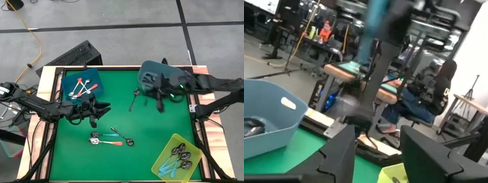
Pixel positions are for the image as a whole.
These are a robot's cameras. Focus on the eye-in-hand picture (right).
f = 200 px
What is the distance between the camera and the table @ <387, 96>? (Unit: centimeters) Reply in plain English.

Looking through the camera, the table @ <387, 96> is about 188.6 centimeters away.

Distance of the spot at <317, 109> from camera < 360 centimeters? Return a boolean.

true

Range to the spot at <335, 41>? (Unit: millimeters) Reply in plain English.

From the viewpoint of this photo, the spot at <335, 41> is 4106 millimeters away.

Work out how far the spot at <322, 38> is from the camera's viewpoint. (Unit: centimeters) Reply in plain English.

From the lens, the spot at <322, 38> is about 393.0 centimeters away.

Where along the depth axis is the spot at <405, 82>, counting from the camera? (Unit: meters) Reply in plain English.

The spot at <405, 82> is at a depth of 2.330 meters.

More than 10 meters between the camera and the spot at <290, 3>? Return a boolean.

false

